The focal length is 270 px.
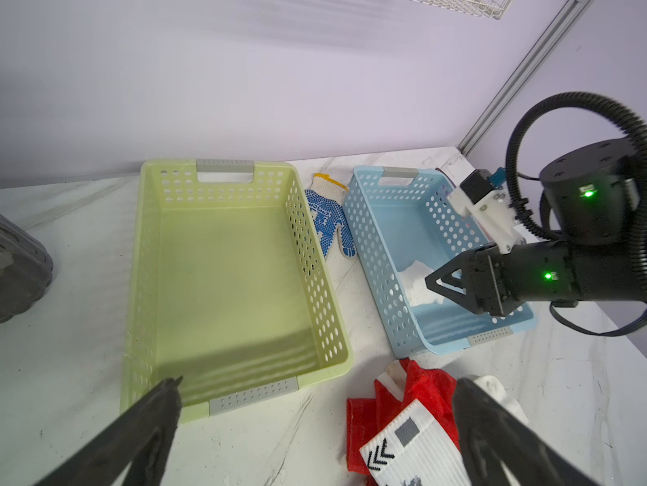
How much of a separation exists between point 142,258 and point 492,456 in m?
0.329

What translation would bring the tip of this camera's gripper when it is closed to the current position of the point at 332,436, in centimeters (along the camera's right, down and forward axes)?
(1.1, 15.9, 22.1)

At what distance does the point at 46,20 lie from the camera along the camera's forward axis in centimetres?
28.7

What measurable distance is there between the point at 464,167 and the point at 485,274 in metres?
0.555

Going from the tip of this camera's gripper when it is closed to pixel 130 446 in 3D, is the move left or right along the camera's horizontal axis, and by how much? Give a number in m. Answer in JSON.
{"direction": "left", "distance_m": 0.047}

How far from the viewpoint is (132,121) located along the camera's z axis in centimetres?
39.8

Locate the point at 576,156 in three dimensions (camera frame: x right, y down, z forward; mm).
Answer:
(213, -68, 231)

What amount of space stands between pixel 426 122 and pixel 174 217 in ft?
2.007

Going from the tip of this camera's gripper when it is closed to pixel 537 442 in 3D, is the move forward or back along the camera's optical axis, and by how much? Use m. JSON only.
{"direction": "back", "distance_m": 0.026}

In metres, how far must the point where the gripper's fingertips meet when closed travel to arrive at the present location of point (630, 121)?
0.256

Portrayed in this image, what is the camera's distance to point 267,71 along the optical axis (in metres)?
0.427

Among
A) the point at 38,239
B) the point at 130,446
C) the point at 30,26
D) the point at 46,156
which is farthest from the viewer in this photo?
the point at 46,156

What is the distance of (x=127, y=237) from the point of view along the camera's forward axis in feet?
1.227

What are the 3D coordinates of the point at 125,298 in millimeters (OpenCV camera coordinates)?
(-244, 64, 333)

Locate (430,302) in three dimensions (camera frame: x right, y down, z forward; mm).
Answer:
(177, 91, 455)

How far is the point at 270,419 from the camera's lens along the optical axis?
0.309 meters

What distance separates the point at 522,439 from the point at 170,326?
0.351 meters

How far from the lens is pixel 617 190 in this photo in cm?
19.8

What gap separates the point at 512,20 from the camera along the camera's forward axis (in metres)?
0.557

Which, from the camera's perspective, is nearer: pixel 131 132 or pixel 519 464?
pixel 519 464

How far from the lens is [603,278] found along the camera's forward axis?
228 millimetres

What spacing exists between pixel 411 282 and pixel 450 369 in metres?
0.129

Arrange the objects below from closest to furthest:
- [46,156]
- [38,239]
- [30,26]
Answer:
[30,26], [38,239], [46,156]

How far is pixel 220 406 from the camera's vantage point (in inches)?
9.20

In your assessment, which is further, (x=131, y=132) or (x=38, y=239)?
(x=131, y=132)

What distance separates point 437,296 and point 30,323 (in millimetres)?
535

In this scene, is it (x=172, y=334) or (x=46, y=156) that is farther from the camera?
(x=46, y=156)
